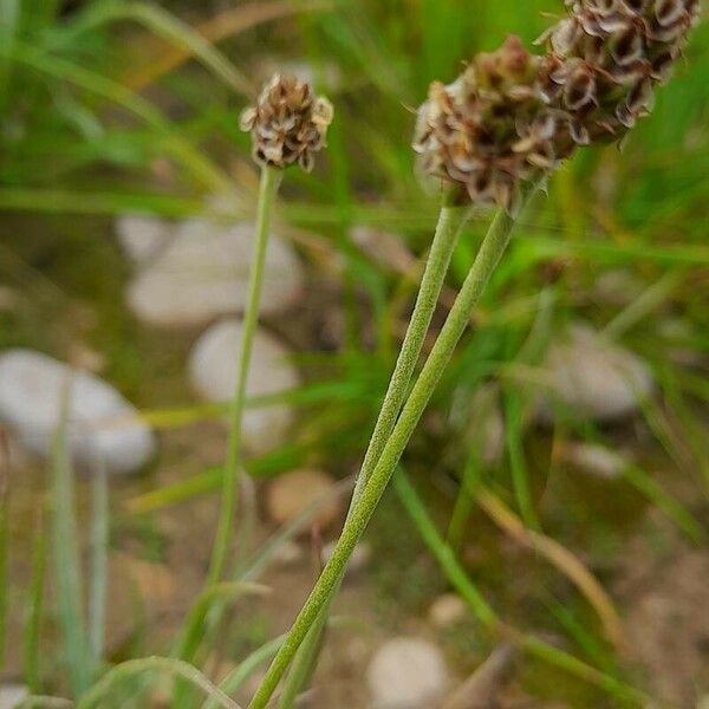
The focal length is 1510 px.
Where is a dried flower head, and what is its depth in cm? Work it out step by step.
Location: (490, 127)
Edges: (462, 187), (527, 51)
Apparent span = sqrt((527 - 462)^2 + (187 - 51)^2) = 151 px
True span ≈ 1.4 cm
Depth = focal length * true span / apparent span = 1510 * 1.4 / 151 = 14.0 cm
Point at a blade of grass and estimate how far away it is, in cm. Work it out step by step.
Location: (66, 554)
Edges: (69, 377), (78, 696)
Apparent span = sqrt((78 - 69)^2 + (696 - 377)^2) = 319 px
True span ≈ 5.4 cm
Depth = focal length * true span / apparent span = 1510 * 5.4 / 319 = 25.6 cm
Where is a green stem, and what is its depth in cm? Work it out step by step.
Location: (390, 407)
Edges: (287, 708), (457, 208)
Apparent span = sqrt((457 - 287)^2 + (708 - 208)^2) = 528 px
True span ≈ 5.6 cm
Depth = focal length * true span / apparent span = 1510 * 5.6 / 528 = 16.0 cm
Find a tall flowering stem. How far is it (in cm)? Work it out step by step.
Location: (502, 171)
Edges: (254, 703), (609, 0)
Apparent span = sqrt((609 - 254)^2 + (703 - 0)^2) = 788 px
True span ≈ 7.3 cm
Depth = focal length * true span / apparent span = 1510 * 7.3 / 788 = 14.0 cm
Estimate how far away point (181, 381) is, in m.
0.342
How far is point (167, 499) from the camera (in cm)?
30.3
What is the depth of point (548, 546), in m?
0.298
